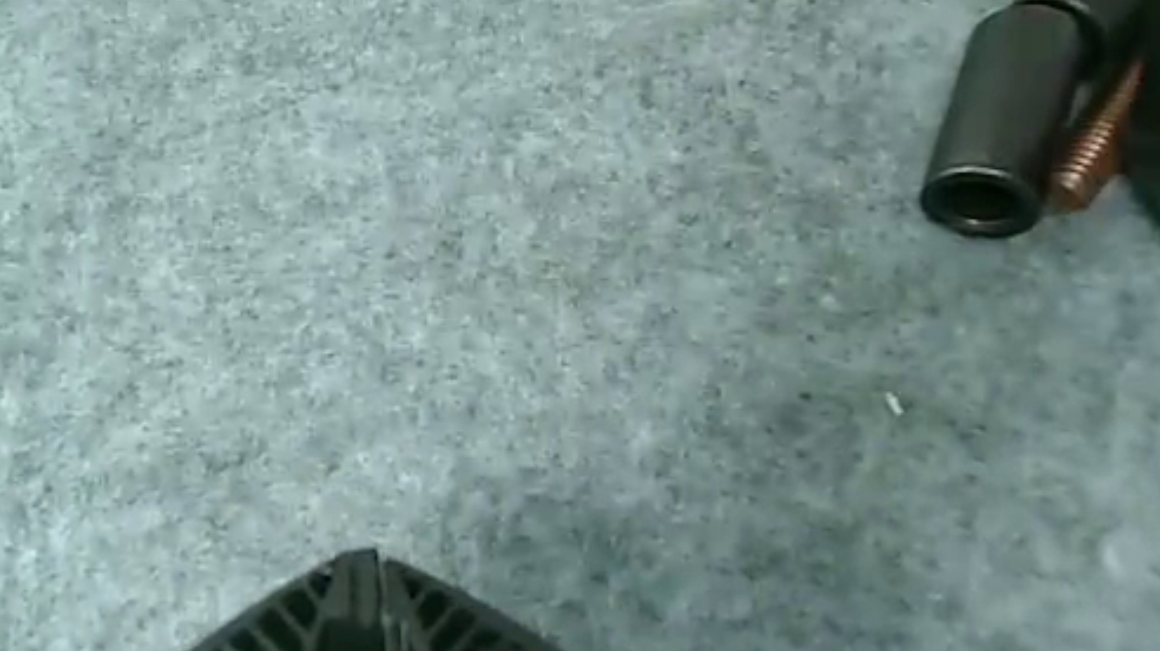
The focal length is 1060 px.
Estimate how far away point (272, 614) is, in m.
0.116
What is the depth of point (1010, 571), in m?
0.159
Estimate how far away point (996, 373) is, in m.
0.169
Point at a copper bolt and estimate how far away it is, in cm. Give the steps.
Position in the image: (1090, 163)
Opposite edges: (1066, 208), (1143, 73)
Span in the image = sqrt((1143 - 1066)^2 + (208 - 73)^2) = 155 px
Actual span ≈ 2.6 cm
Depth = focal length * actual span / span in the image = 1060 * 2.6 / 155 = 17.8 cm
